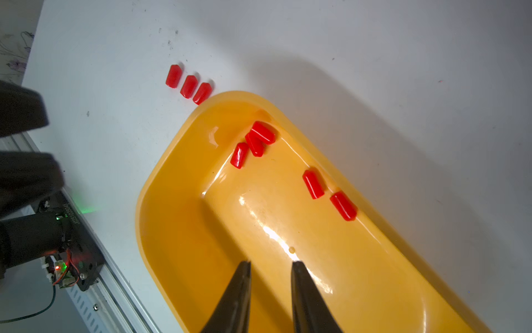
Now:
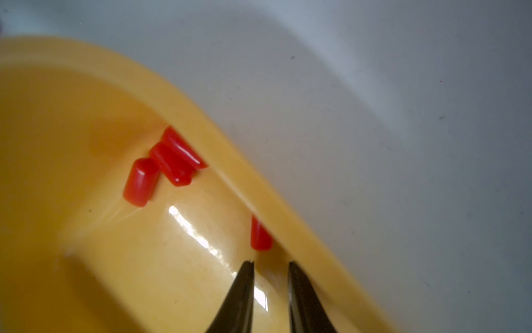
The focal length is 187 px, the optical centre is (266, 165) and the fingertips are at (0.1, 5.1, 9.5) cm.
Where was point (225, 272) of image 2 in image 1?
[283, 208]
